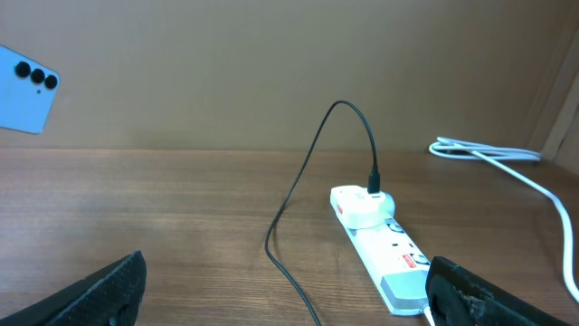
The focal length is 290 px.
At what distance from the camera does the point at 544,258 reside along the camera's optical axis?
0.355 metres

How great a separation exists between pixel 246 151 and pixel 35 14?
0.461 metres

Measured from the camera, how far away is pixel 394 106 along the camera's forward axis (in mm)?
610

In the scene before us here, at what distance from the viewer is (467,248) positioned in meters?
0.370

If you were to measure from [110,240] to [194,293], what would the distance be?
0.155m

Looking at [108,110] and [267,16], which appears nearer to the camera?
[267,16]

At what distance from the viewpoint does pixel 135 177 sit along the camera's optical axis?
0.533m

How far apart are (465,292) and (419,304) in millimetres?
240

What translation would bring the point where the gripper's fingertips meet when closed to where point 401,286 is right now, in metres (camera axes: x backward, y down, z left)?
(-0.192, 0.087, -0.113)

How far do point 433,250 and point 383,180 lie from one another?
7.09 inches

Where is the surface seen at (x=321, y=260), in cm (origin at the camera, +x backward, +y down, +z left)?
(-35.1, 11.7, -4.2)

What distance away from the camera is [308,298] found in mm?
302

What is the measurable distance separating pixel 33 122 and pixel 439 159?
654mm

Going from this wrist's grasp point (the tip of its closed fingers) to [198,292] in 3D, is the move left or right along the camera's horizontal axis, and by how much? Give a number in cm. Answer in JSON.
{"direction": "left", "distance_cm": 9.3}

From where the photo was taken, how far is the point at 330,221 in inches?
16.51

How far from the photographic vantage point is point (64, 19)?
53.9 centimetres

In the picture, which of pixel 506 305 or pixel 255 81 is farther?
pixel 255 81

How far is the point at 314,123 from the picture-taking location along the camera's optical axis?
0.627m

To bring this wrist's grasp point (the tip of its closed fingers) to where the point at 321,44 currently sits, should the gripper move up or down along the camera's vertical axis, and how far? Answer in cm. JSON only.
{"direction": "up", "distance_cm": 25.9}

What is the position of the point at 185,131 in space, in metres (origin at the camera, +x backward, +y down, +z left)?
(-0.637, -0.066, 0.220)

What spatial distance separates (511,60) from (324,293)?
587 millimetres

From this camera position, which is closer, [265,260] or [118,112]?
[265,260]

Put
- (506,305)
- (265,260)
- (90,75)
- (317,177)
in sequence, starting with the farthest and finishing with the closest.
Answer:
(90,75) → (317,177) → (265,260) → (506,305)

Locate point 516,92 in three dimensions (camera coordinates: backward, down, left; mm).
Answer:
(-598, -143, -472)

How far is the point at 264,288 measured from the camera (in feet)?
1.027

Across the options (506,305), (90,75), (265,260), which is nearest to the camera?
(506,305)

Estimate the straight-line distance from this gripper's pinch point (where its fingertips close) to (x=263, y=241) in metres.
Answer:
0.295
